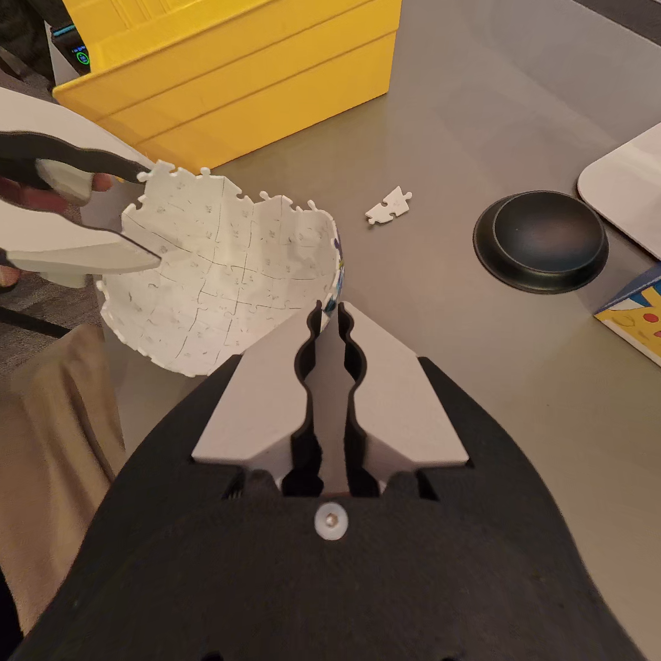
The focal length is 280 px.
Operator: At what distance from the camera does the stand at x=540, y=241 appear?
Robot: 201 mm
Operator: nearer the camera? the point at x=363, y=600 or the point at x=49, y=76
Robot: the point at x=363, y=600
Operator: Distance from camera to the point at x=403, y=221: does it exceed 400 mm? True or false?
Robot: false
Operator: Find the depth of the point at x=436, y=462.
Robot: 63 mm
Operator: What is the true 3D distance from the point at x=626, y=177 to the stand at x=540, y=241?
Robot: 98 mm
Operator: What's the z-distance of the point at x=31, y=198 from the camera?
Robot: 169 mm
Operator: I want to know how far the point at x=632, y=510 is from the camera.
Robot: 154 mm
